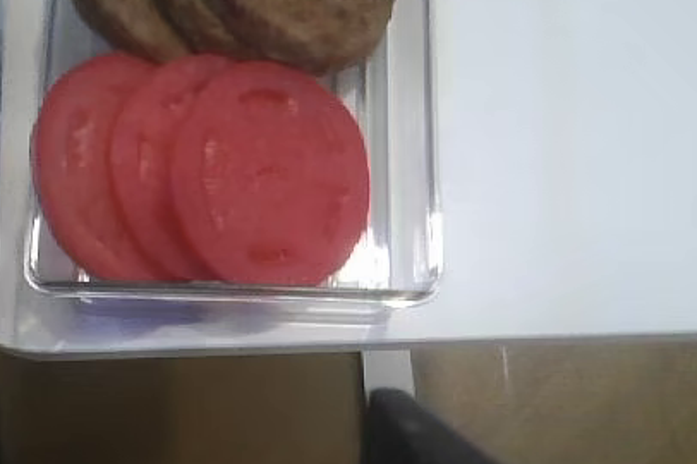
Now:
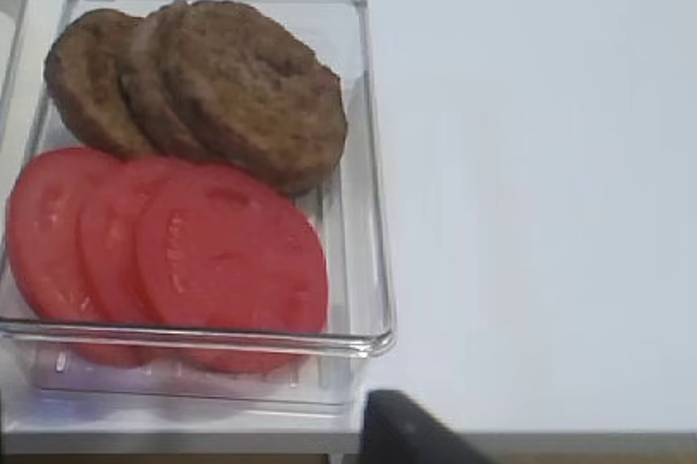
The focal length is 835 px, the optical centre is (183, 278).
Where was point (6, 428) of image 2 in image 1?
[52, 348]
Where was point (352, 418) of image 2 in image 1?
[389, 328]
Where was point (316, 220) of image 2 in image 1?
[358, 98]
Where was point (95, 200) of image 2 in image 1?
[123, 124]
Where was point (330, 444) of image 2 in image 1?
[363, 348]
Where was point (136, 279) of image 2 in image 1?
[173, 216]
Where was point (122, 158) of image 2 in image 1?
[148, 59]
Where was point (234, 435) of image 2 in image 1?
[274, 346]
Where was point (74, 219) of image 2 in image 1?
[103, 147]
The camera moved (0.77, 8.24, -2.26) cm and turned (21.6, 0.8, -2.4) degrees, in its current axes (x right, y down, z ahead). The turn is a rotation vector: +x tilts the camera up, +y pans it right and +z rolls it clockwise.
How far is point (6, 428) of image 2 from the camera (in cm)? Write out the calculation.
Same point in image 1: (52, 348)
Lens distortion: small
Corrected for the turn = (52, 348) rotated by (-21.6, -0.8, 2.4) degrees = (14, 686)
Shift in y = 686 − 428 = 258 px
Pixels from centre = 686 − 278 = 408 px
Depth = (focal length × move down − pixels from centre × move ahead) ÷ shift = (835 × 8.24 − 408 × (-2.26)) ÷ 258 = (6880.4 − (-922.08)) ÷ 258 = 7802.48 ÷ 258 = 30.2 cm
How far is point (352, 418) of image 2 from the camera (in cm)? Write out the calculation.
Same point in image 1: (389, 328)
Lens distortion: small
Corrected for the turn = (389, 328) rotated by (-21.6, -0.8, 2.4) degrees = (388, 677)
Shift in y = 677 − 418 = 259 px
Pixels from centre = 677 − 278 = 399 px
Depth = (focal length × move down − pixels from centre × move ahead) ÷ shift = (835 × 8.24 − 399 × (-2.26)) ÷ 259 = (6880.4 − (-901.74)) ÷ 259 = 7782.14 ÷ 259 = 30.0 cm
